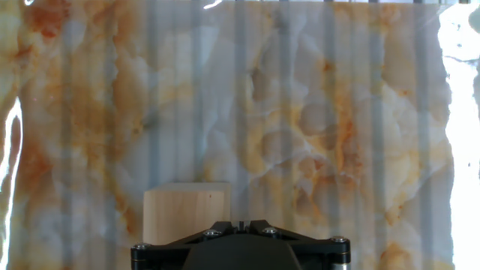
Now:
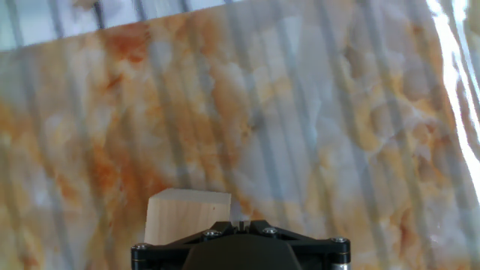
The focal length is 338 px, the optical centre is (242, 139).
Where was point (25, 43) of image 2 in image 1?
out of view
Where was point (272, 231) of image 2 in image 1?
on the gripper
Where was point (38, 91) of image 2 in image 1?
out of view
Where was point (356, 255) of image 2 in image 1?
hidden
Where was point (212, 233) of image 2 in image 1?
on the gripper
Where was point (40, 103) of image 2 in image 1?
out of view
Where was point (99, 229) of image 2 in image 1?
out of view
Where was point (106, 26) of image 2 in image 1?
out of view
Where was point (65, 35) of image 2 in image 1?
out of view
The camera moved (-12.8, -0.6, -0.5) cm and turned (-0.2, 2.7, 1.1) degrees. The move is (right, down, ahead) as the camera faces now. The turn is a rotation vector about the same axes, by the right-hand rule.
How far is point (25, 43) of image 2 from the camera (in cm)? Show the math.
Match in image 1: out of view, so can't triangulate
Depth ~ 31.1 cm
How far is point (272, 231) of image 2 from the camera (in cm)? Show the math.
Match in image 1: it moves with the camera, so can't triangulate
Depth ~ 14.7 cm
